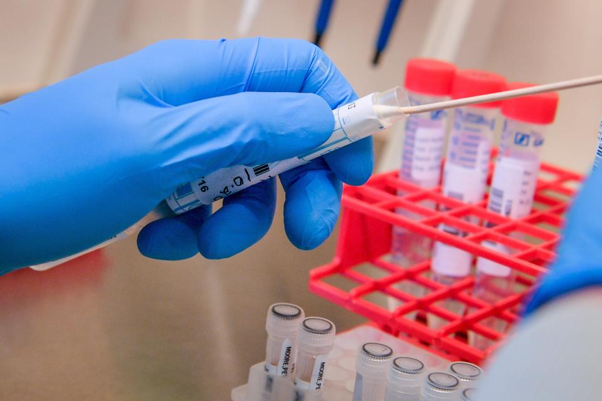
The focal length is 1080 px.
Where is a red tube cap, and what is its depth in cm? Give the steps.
Pixel: (530, 106)
Edges: (501, 102), (555, 109)
Size in pixels = √((555 - 501)² + (109 - 102)²) = 54 px
True size ≈ 2.1 cm
Depth = focal length · true size / size in pixels = 1080 · 2.1 / 54 = 42.0 cm
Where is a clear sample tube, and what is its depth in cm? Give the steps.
Pixel: (244, 177)
Edges: (34, 268), (407, 99)
Size in pixels = √((407 - 34)² + (268 - 99)²) = 409 px
True size ≈ 13.4 cm
Depth = focal length · true size / size in pixels = 1080 · 13.4 / 409 = 35.4 cm
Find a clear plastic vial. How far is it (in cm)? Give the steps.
Pixel: (512, 191)
Edges: (480, 347), (529, 84)
Size in pixels = √((529 - 480)² + (347 - 84)²) = 268 px
True size ≈ 10.4 cm
Depth = focal length · true size / size in pixels = 1080 · 10.4 / 268 = 41.9 cm
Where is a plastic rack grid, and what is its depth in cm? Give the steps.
Pixel: (429, 214)
Edges: (309, 280), (557, 235)
Size in pixels = √((557 - 309)² + (280 - 235)²) = 252 px
True size ≈ 9.7 cm
Depth = focal length · true size / size in pixels = 1080 · 9.7 / 252 = 41.6 cm
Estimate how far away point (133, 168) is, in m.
0.333
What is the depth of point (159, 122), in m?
0.336
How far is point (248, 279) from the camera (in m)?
0.452
